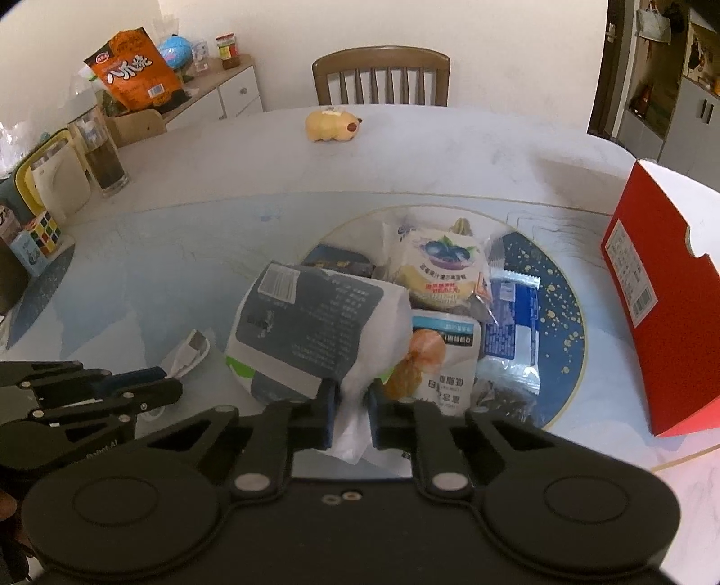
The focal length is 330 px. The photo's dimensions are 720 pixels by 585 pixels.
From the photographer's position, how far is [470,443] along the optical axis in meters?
0.079

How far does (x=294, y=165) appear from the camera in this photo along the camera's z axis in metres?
0.406

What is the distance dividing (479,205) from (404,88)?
0.932 meters

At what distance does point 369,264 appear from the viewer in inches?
11.20

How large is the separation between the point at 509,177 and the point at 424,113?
226 mm

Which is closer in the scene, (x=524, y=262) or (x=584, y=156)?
(x=524, y=262)

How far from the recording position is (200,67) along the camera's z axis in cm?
93.0

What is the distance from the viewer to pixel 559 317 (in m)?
0.235

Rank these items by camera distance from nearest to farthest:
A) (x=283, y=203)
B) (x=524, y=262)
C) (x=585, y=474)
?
(x=585, y=474)
(x=524, y=262)
(x=283, y=203)

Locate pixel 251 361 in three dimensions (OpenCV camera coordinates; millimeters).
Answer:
(-56, 29, 176)

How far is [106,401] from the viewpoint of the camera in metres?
0.147

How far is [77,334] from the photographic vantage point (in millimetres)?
267

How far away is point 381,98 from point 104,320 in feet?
3.709

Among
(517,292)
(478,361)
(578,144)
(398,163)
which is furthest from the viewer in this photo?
(578,144)

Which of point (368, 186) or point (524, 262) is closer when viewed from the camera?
point (524, 262)

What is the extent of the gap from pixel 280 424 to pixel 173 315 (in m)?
0.239

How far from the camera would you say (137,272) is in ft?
1.027

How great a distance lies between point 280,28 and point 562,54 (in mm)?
1006

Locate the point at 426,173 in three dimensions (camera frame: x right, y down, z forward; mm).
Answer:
(87, -159, 369)

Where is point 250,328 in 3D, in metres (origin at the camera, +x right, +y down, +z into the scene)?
(-0.056, 0.011, 0.177)

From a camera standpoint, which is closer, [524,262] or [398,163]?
[524,262]

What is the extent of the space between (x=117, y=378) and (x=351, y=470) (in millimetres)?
160

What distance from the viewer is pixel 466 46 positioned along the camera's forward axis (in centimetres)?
83.6
